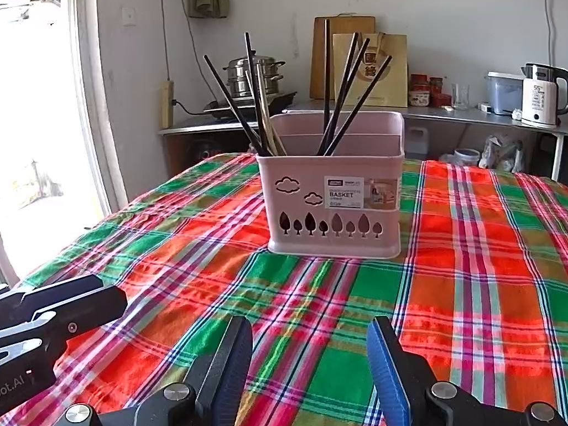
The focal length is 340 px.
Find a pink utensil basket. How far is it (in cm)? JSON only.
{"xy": [335, 205], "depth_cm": 34.0}
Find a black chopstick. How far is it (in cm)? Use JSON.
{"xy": [252, 135], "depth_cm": 33.4}
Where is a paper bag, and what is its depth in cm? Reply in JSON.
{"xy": [390, 92], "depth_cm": 130.5}
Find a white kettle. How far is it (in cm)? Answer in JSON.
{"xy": [541, 110], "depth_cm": 95.4}
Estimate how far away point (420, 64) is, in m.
1.419
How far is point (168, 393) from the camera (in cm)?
7.3
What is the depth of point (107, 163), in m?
1.313
